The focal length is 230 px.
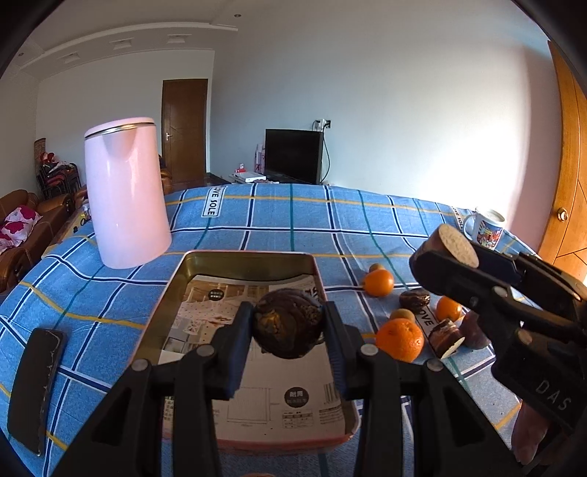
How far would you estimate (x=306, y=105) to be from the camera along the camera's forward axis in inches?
67.26

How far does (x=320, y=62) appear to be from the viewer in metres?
1.395

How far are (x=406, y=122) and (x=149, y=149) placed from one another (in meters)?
1.422

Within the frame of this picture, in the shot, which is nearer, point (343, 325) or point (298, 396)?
point (343, 325)

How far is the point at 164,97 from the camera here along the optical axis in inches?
114.14

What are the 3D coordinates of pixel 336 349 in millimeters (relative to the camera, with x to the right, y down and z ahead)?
(20, 40, 83)

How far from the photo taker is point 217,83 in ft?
10.074

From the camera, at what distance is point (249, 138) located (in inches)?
103.03

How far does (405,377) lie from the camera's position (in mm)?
64

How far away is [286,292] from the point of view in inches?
4.46

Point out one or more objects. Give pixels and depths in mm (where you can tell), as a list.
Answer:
- dark flat phone [35,385]
- printed mug [484,228]
- shallow rectangular gold-coloured metal tray [253,259]: 256 mm
- tall pale pink kettle [127,191]: 241 mm
- printed paper sheet [279,400]: 146 mm

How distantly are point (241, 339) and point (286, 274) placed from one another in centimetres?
18.2

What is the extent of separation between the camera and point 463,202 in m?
0.967

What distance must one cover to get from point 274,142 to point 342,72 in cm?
91.9

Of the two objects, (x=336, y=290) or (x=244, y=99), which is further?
(x=244, y=99)

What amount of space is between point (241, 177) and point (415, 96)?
5.776ft

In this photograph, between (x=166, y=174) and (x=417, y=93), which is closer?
(x=417, y=93)

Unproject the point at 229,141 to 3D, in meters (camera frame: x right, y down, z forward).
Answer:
(-0.901, -1.709, 3.124)
